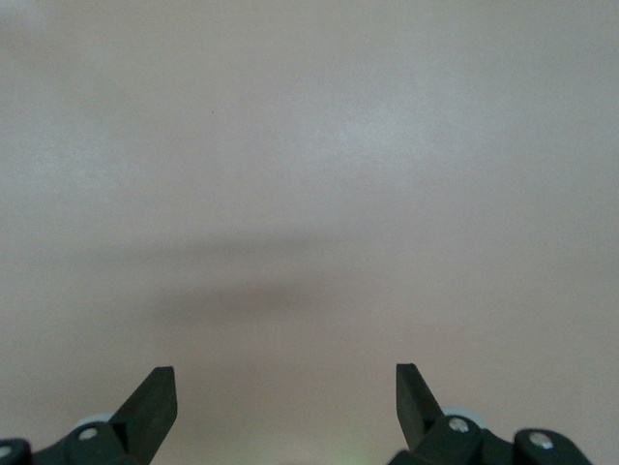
Distance between the point at (145, 209) and the point at (470, 209) please
[m] Return JSON.
=> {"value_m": 0.540}
how far is it the point at (444, 127) to the point at (536, 174)
[m] Return JSON.
=> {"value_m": 0.169}
How much distance lies between the point at (543, 153) and the point at (575, 270), point to point? [m] Return JSON.
=> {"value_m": 0.206}
depth of the point at (543, 153)
[m] Return JSON.
=> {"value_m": 0.596}
From where this photo was taken, how far away is the point at (389, 252)? [m] Return JSON.
=> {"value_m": 0.627}
What's the distance to the point at (444, 127) from the camera position? [m] Return JSON.
=> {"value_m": 0.594}
